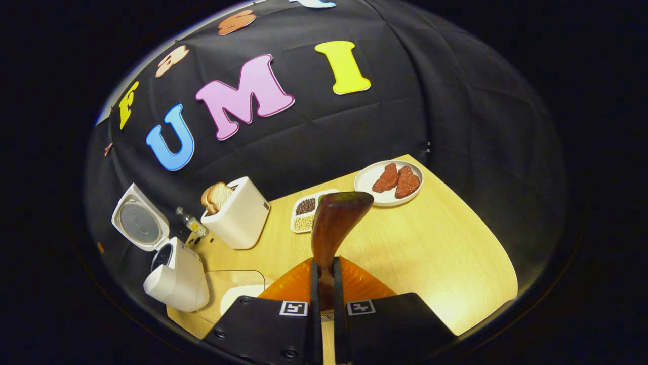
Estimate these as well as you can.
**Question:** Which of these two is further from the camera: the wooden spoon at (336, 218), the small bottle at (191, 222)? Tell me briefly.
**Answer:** Looks like the small bottle.

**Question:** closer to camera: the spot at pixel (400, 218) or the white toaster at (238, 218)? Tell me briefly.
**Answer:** Looks like the spot at pixel (400, 218).

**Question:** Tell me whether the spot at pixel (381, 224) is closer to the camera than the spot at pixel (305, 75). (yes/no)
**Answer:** yes

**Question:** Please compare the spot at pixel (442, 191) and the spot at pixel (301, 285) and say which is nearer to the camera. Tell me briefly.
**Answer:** The spot at pixel (301, 285), it seems.

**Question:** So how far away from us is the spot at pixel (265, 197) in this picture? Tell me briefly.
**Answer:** About 0.707 metres.

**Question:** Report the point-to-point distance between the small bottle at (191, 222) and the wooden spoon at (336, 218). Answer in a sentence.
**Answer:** It's about 0.721 metres.

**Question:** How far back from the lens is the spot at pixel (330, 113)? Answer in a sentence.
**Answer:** It's 0.561 metres away.

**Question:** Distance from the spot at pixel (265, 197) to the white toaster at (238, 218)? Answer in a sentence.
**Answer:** That's roughly 0.321 metres.

